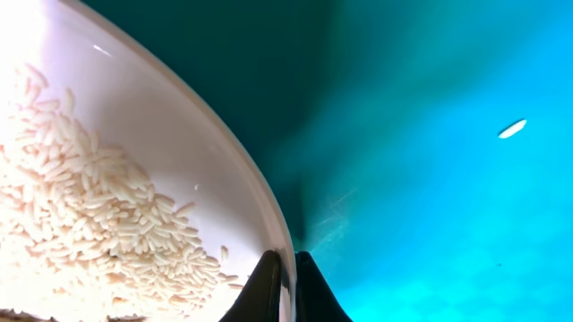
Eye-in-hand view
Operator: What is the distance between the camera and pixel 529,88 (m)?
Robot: Measured from the camera, pixel 529,88 is 0.069 metres away.
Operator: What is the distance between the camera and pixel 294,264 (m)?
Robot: Measured from the camera, pixel 294,264 is 0.092 metres away.
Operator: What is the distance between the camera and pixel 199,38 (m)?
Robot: Measured from the camera, pixel 199,38 is 0.065 metres away.
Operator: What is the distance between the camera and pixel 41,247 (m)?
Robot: Measured from the camera, pixel 41,247 is 0.089 metres away.
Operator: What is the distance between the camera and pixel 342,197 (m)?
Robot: Measured from the camera, pixel 342,197 is 0.088 metres away.
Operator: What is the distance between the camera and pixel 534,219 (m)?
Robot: Measured from the camera, pixel 534,219 is 0.092 metres away.
